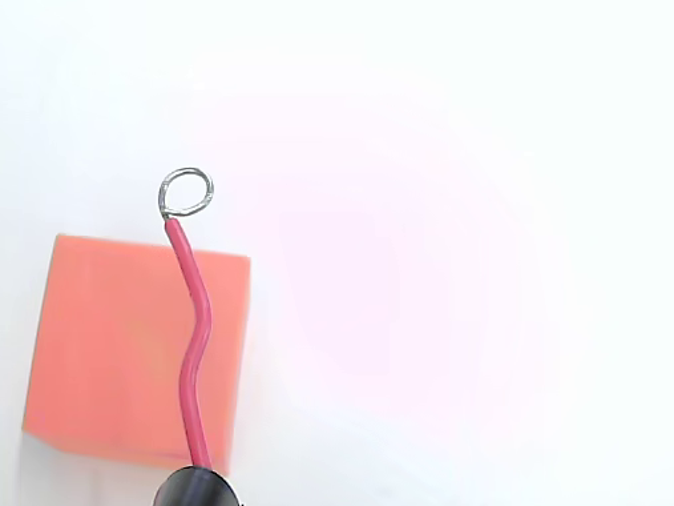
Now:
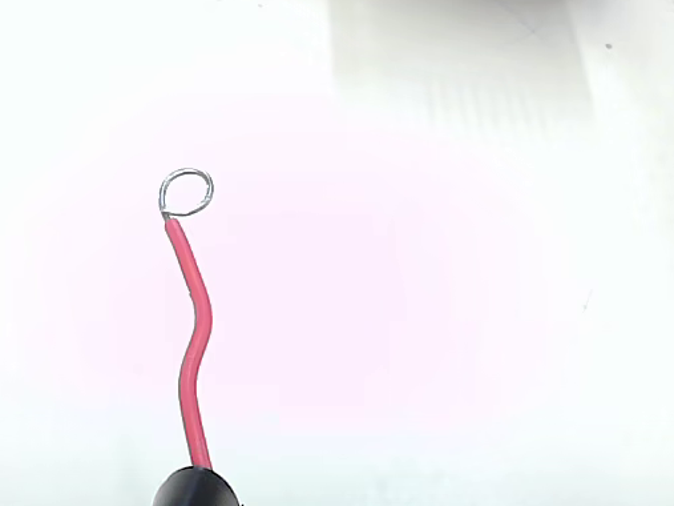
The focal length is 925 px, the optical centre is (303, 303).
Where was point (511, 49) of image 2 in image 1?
out of view
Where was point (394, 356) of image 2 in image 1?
out of view
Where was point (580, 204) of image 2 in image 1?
out of view
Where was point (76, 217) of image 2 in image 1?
[650, 333]
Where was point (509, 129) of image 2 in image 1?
out of view
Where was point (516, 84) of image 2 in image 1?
out of view
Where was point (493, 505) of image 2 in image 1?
out of view
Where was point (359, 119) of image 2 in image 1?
out of view
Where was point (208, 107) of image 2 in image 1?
out of view
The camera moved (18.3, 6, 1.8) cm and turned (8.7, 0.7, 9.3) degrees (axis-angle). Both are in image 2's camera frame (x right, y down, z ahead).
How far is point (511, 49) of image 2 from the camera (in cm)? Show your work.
Match in image 1: out of view, so can't triangulate
Estimated depth ≈ 29.9 cm
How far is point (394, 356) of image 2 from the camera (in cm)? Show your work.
Match in image 1: out of view, so can't triangulate
Estimated depth ≈ 25.1 cm
